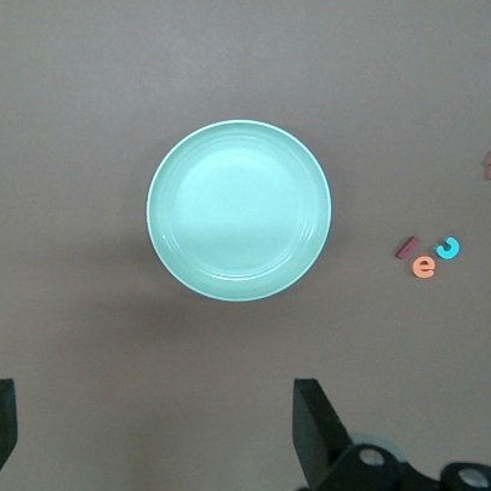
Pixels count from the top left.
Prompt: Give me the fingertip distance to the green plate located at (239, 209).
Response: The Euclidean distance from the gripper fingertips to the green plate located at (239, 209) is 37 cm.

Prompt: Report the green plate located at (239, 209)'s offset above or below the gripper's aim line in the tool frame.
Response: The up/down offset of the green plate located at (239, 209) from the tool axis, in the gripper's own frame, is 3 cm up.

